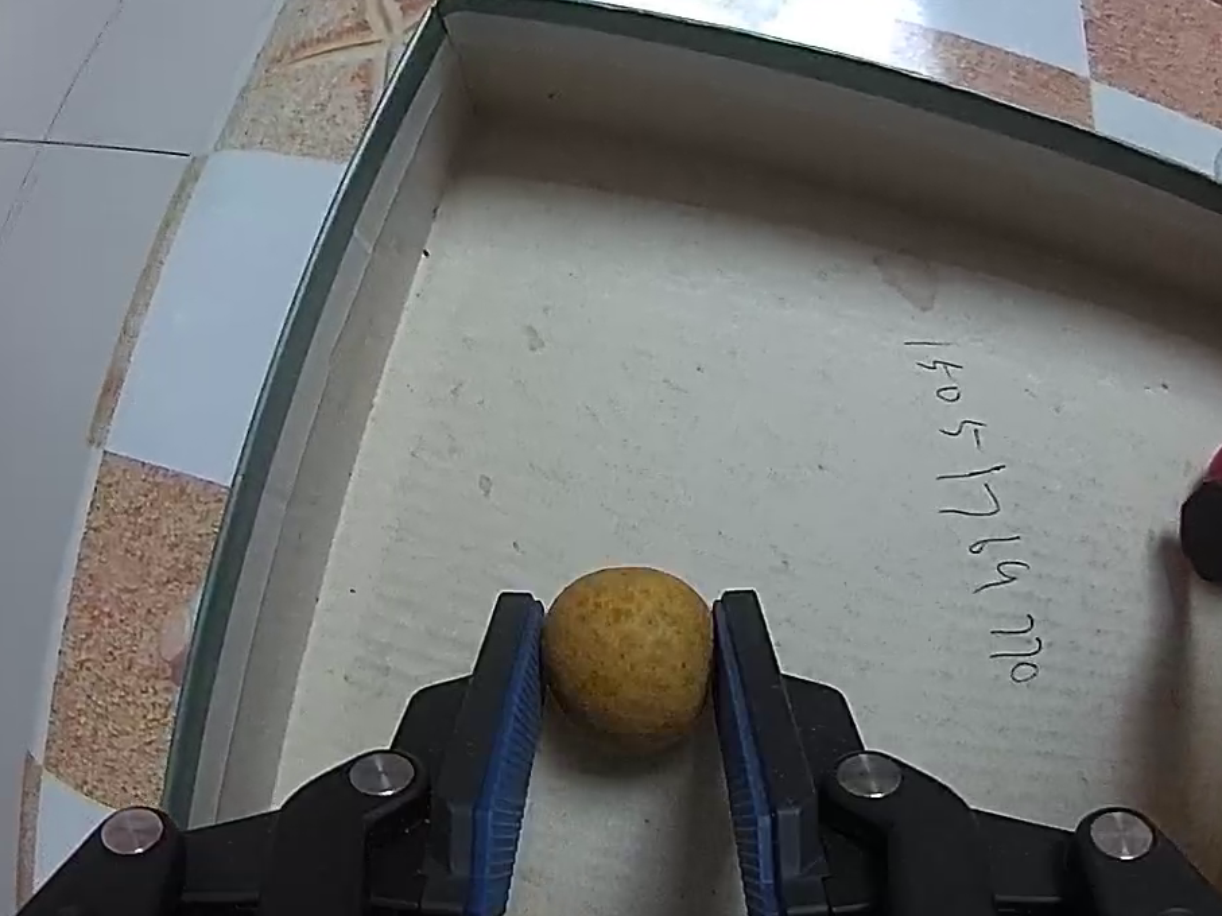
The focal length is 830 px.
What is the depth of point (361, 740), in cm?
12.5
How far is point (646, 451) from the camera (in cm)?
13.7
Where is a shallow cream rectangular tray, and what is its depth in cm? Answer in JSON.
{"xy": [872, 349], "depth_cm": 14.2}
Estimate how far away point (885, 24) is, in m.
0.169
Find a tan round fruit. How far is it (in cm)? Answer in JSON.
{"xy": [632, 628], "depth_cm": 10.8}
